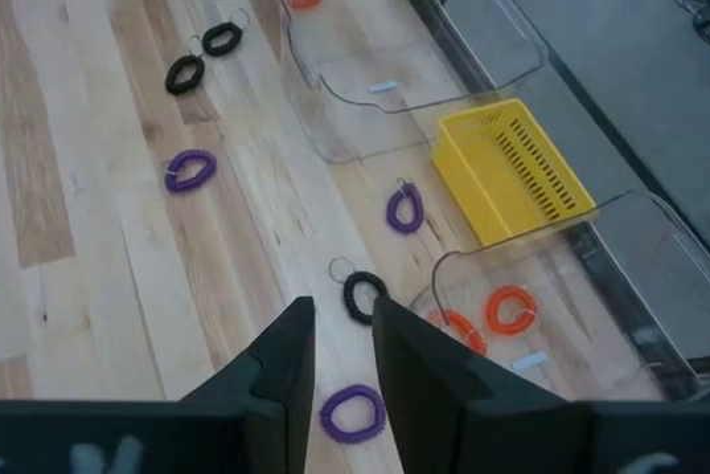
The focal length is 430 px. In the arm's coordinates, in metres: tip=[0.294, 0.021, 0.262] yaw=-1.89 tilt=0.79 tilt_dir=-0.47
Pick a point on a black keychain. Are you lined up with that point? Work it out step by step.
Black keychain: at (364, 295)
Where the gripper would land, going straight down: (266, 394)
Error right in the picture ≈ 0.090 m
Error up in the picture ≈ 0.090 m
Picture right, in the arm's axes = (cos(yaw), sin(yaw)) = (cos(-1.89), sin(-1.89)) = (-0.314, -0.949)
Picture up, in the arm's axes = (-sin(yaw), cos(yaw)) = (0.949, -0.314)
Move = error right · picture right + error up · picture up = 0.090 · (-0.314, -0.949) + 0.090 · (0.949, -0.314) = (0.057, -0.114) m
Goal = tip + move = (0.294, 0.021) + (0.057, -0.114) = (0.351, -0.093) m
Length of the move = √(0.057² + (-0.114)²) = 0.127 m
Lined up (within 0.02 m)? 0.127 ≥ 0.02, so no
